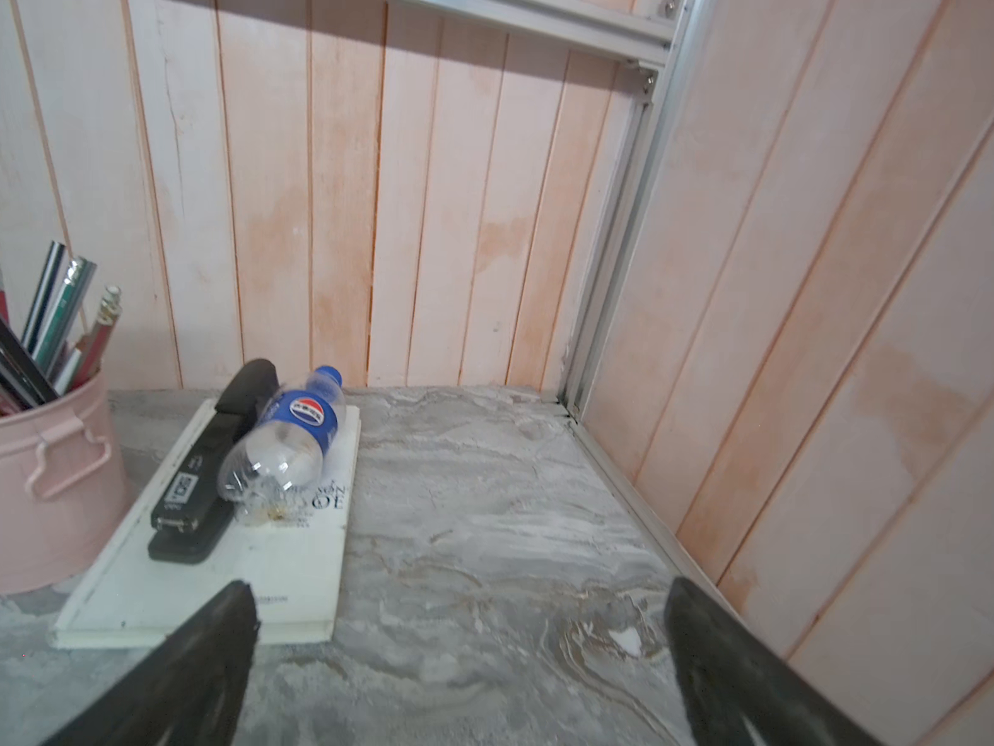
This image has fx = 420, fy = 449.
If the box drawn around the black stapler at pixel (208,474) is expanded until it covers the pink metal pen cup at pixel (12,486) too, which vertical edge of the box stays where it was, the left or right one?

Right.

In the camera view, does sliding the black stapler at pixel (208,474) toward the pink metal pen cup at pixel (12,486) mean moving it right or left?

Left.

